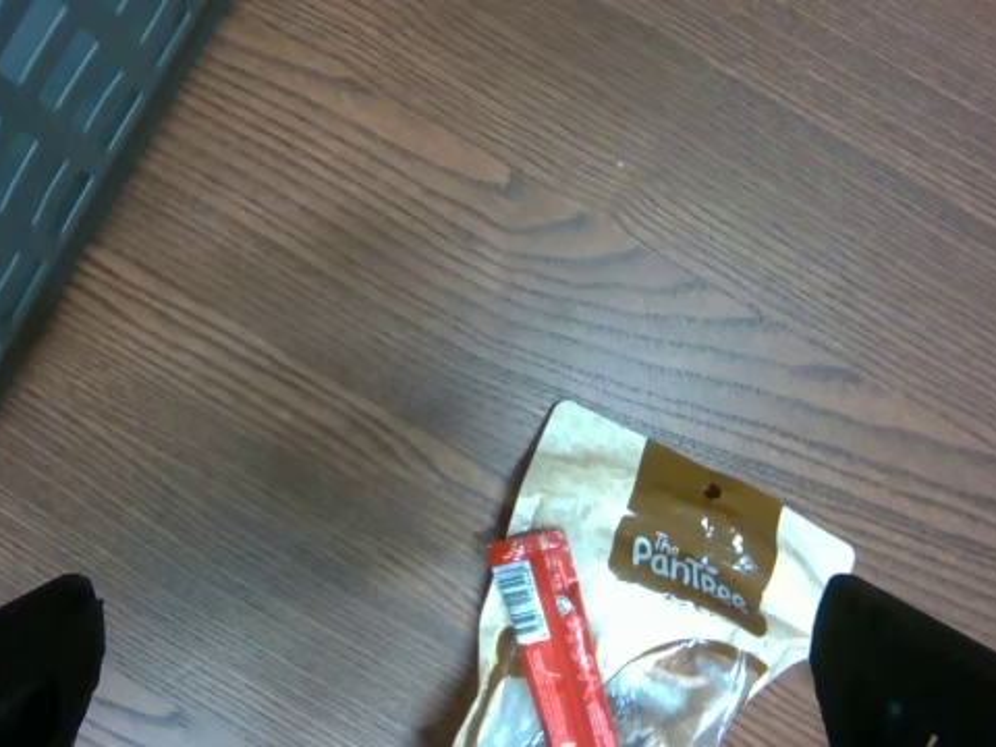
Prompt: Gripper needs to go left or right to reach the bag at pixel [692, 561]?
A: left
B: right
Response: B

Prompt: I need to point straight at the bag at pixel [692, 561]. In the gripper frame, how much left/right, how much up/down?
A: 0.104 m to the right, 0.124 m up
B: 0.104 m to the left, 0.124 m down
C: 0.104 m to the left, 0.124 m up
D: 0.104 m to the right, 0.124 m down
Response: D

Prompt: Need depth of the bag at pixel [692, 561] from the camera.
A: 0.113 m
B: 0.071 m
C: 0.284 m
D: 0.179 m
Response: C

